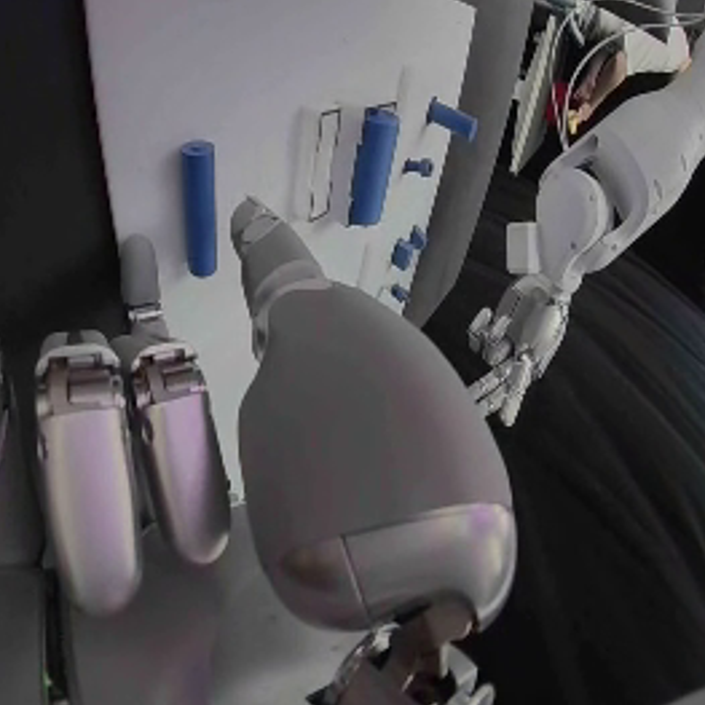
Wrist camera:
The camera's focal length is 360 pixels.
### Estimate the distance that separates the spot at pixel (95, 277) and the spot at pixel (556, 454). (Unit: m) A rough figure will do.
1.20 metres

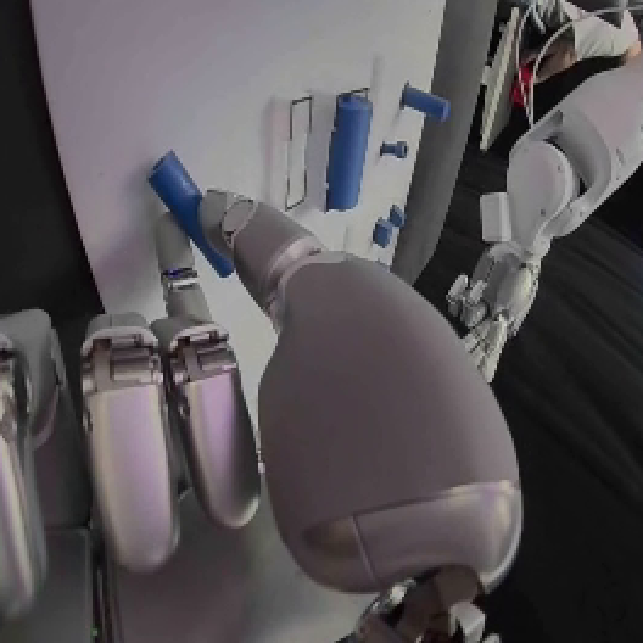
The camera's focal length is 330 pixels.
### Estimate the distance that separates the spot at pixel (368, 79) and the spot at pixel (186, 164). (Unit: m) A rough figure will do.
0.16 metres

